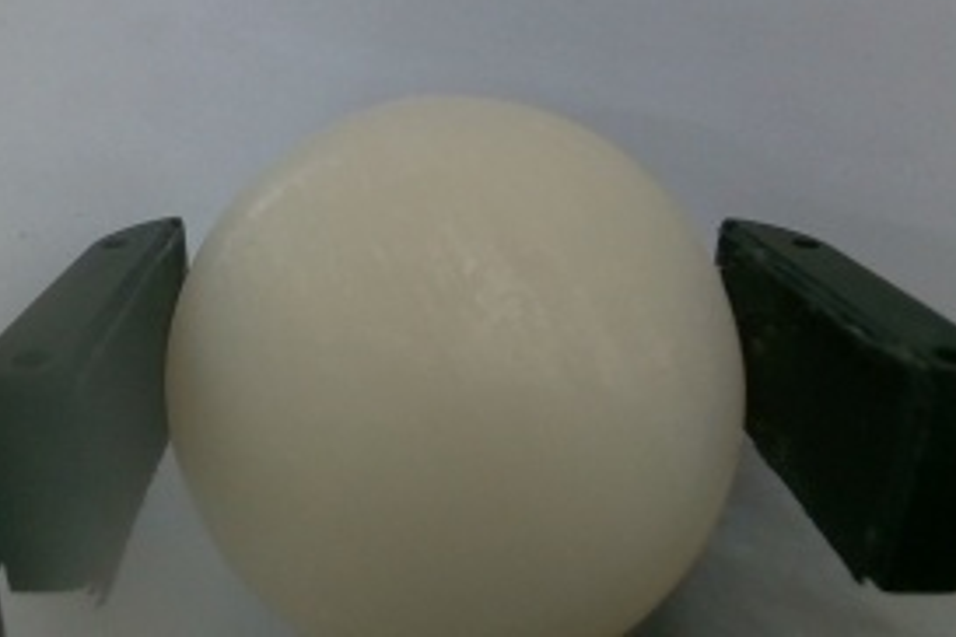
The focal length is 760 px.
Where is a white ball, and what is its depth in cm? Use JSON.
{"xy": [453, 358], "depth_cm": 7.1}
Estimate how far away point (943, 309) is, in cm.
11.2
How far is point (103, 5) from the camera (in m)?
0.146
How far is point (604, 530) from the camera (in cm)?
6.9
